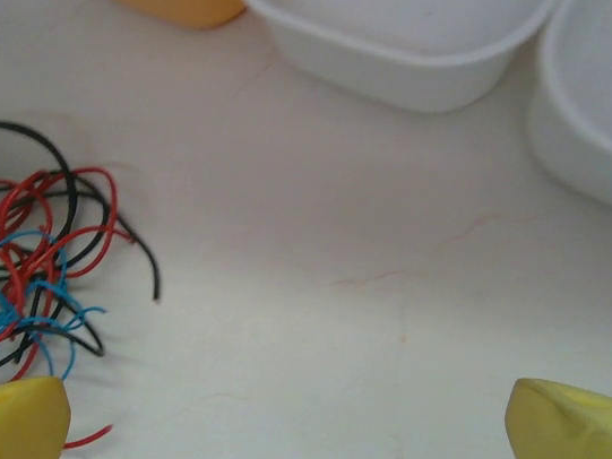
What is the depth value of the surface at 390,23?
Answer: Approx. 28.1 centimetres.
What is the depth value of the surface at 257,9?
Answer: Approx. 22.5 centimetres.
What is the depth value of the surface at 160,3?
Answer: Approx. 28.1 centimetres.
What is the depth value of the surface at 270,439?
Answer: Approx. 22.4 centimetres.
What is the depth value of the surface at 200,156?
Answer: Approx. 27.9 centimetres.
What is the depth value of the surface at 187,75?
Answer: Approx. 29.9 centimetres.
